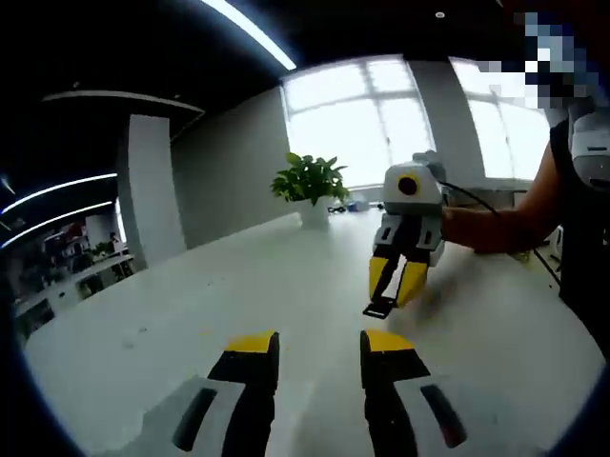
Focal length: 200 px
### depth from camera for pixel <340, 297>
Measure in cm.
Its depth is about 27.8 cm.

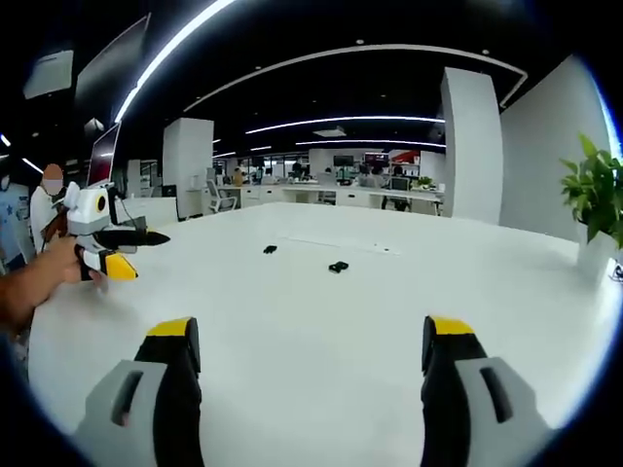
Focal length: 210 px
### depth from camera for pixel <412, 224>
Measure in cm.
Its depth is about 61.9 cm.

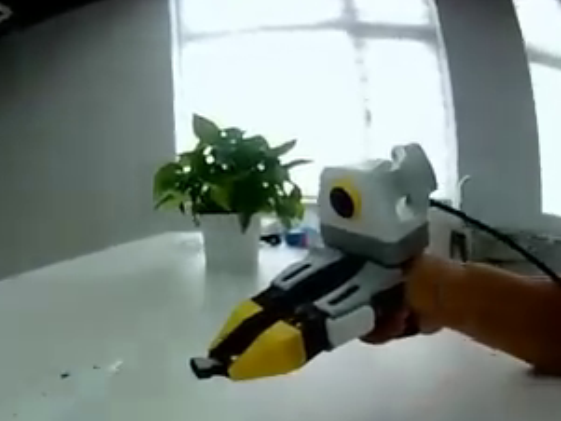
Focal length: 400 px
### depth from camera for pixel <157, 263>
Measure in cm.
Its depth is about 96.9 cm.

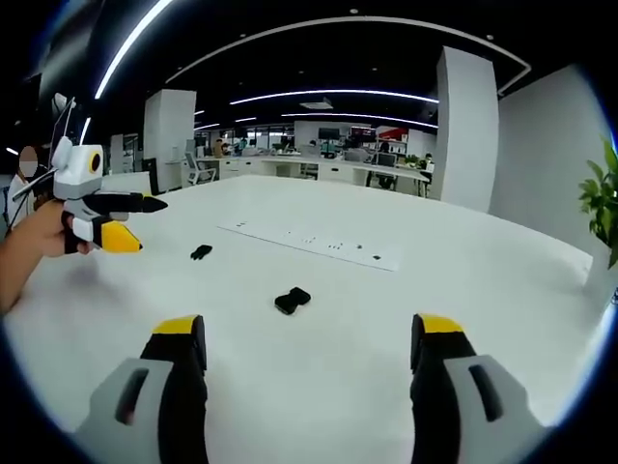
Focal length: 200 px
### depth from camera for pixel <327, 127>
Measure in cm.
Its depth is about 476.7 cm.

